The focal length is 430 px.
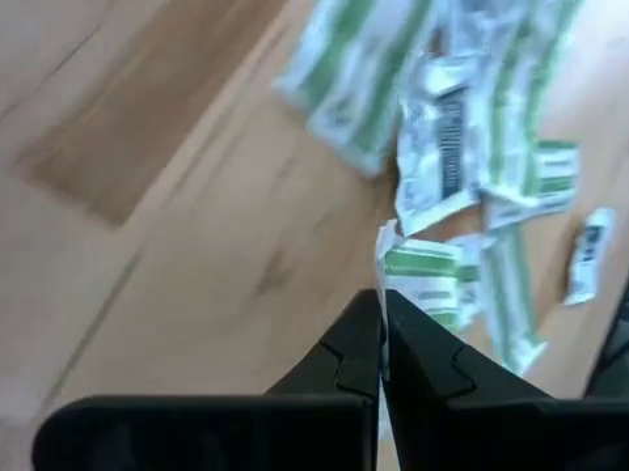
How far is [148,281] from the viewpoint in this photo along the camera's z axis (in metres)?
0.089

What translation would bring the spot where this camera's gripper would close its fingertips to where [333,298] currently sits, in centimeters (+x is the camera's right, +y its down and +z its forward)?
(-1.0, -0.2, 1.3)

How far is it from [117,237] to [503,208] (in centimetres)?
14.0

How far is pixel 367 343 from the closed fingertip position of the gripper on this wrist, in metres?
0.036

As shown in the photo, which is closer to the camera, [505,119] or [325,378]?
[325,378]

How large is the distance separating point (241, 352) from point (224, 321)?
0.41 inches

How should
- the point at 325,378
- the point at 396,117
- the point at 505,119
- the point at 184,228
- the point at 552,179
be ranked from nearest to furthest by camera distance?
the point at 325,378 → the point at 184,228 → the point at 396,117 → the point at 505,119 → the point at 552,179

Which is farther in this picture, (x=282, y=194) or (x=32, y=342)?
(x=282, y=194)

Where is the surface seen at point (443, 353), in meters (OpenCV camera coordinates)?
(0.021, 0.020, 0.069)

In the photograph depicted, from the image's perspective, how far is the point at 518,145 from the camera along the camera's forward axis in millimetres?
163

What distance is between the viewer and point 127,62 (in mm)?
79

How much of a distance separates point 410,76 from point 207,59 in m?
0.058

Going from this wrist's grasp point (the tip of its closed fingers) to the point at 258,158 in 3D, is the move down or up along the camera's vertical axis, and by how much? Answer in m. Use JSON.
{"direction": "up", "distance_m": 0.038}

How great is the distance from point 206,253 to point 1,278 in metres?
0.036

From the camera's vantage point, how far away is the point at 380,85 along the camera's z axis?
0.112 metres

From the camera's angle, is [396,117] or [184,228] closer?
[184,228]

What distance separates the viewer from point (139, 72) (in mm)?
80

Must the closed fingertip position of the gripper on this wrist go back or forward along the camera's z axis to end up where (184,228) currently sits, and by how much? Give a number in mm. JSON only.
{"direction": "back", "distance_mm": 17}

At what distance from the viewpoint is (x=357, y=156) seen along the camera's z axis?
0.114 m

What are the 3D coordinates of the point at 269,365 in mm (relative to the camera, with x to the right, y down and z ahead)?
(-12, 34, 113)

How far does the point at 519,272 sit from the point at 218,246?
147mm

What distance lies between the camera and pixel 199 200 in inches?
3.63

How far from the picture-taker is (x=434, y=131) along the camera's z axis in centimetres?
12.9

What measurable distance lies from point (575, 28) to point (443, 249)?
0.120 m

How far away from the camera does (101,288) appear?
0.084 m

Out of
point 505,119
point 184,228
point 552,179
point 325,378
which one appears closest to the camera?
point 325,378

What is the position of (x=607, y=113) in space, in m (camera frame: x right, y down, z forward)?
(0.157, -0.066, 0.217)
